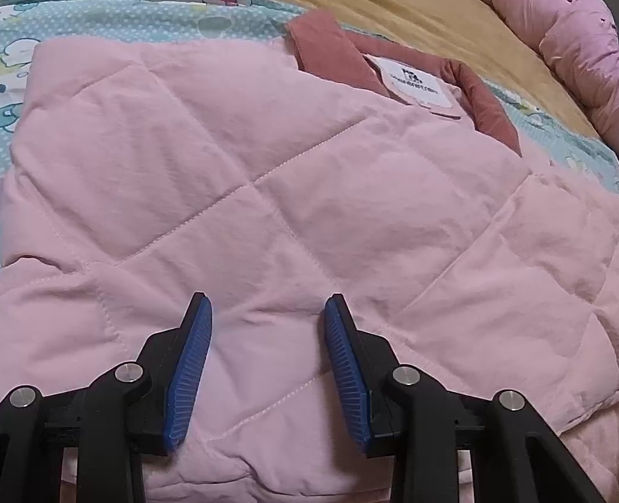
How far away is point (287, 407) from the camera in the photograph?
0.291ft

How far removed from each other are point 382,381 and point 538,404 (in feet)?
0.280

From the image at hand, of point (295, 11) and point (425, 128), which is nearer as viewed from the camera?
point (425, 128)

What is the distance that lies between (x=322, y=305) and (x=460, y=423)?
0.055m

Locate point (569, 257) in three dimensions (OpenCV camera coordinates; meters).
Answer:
(0.139, 0.007, 0.157)

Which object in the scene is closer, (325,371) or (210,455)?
(210,455)

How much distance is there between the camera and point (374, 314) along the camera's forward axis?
11.2cm

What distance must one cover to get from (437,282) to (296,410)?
0.218 ft

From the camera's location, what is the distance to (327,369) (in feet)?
0.321

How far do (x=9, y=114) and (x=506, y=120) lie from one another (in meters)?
0.407

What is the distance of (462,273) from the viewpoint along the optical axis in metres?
0.128

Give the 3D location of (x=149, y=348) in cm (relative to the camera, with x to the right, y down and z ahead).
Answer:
(-3.8, 2.4, 8.0)

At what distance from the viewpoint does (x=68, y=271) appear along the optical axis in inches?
3.43

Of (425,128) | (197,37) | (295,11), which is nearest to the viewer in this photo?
(425,128)

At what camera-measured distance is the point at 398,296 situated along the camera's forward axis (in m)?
0.117

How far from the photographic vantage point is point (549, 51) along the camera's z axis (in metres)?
0.724

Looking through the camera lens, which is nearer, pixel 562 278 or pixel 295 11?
pixel 562 278

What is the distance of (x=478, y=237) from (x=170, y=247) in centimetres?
11.9

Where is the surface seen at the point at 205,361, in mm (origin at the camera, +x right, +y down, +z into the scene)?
(-27, 30, 92)

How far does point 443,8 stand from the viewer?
61.0cm

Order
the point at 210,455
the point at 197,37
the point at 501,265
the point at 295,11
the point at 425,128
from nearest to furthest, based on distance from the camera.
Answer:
1. the point at 210,455
2. the point at 501,265
3. the point at 425,128
4. the point at 197,37
5. the point at 295,11

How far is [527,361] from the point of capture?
116 millimetres

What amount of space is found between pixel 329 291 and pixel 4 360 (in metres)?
0.099
